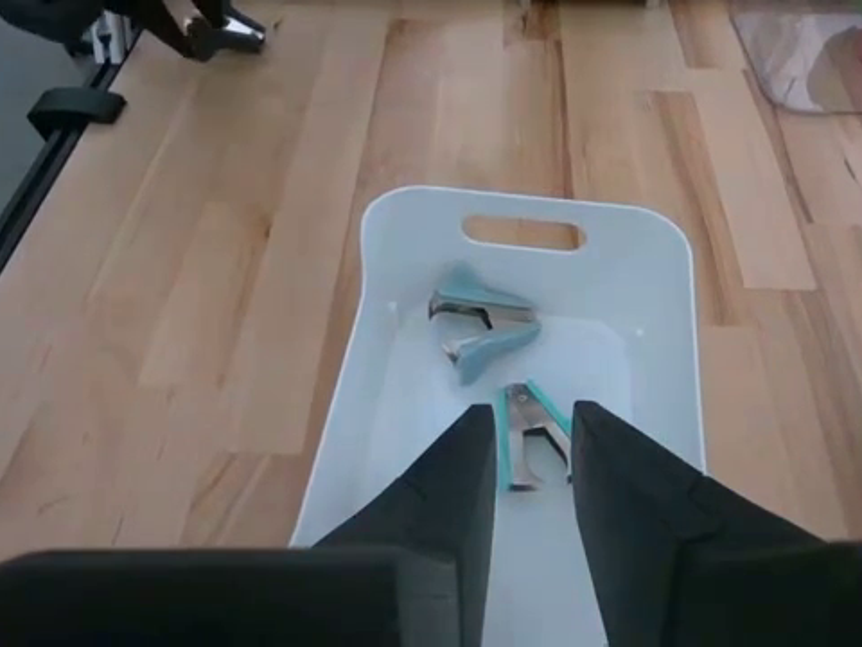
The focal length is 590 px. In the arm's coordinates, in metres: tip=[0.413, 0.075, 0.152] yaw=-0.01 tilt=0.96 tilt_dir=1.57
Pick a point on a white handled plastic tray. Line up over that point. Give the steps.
White handled plastic tray: at (611, 356)
Going straight down, the gripper lands at: (508, 587)
Offset right in the image ~ 0.055 m
Offset up in the image ~ 0.110 m
Image right, in the arm's axes = (cos(yaw), sin(yaw)) = (cos(-0.01), sin(-0.01)) = (1.000, -0.010)
Image up, in the arm's axes = (-sin(yaw), cos(yaw)) = (0.010, 1.000)
Move = offset right * image right + offset up * image up = 0.055 * (1.000, -0.010) + 0.110 * (0.010, 1.000) = (0.056, 0.109) m
Goal = tip + move = (0.413, 0.075) + (0.056, 0.109) = (0.469, 0.184) m
Distance to move = sqrt(0.056**2 + 0.109**2) = 0.123 m
Lined up before moving (within 0.02 m)? 0.123 >= 0.02, so no
